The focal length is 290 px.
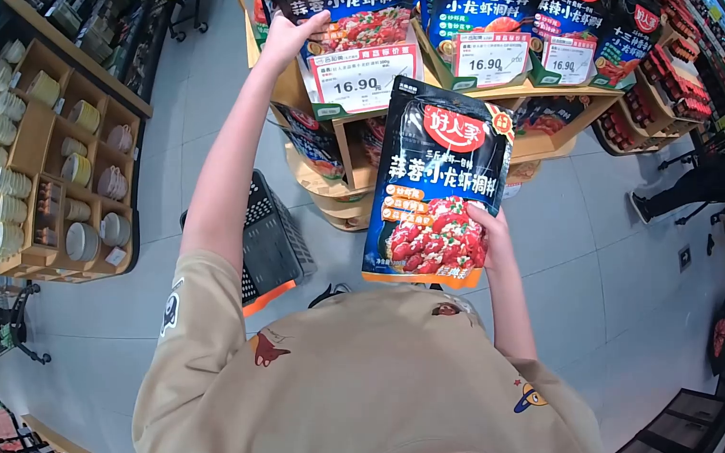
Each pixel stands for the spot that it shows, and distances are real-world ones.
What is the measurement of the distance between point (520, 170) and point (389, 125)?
965 mm

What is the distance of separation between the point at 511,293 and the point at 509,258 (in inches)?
2.03

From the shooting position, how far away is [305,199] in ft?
5.253

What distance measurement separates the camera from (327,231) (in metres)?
1.511

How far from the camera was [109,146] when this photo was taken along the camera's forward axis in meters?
1.458

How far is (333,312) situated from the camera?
1.327 ft

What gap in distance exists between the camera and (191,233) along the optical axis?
0.889ft

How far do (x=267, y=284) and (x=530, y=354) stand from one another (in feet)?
4.299

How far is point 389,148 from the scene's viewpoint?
13.60 inches

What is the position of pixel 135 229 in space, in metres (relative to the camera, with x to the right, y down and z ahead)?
(-1.523, 0.022, 1.545)

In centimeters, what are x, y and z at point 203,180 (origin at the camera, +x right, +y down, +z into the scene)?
(-17.4, -5.1, 28.6)

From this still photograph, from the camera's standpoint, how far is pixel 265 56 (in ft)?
0.997

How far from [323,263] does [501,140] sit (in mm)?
1216

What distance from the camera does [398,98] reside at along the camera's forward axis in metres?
0.332

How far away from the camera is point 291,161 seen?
846mm

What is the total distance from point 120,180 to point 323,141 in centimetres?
173.0

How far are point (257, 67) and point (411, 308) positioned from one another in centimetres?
38.7

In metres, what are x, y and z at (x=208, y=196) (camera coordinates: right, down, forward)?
(-0.166, -0.032, 0.285)
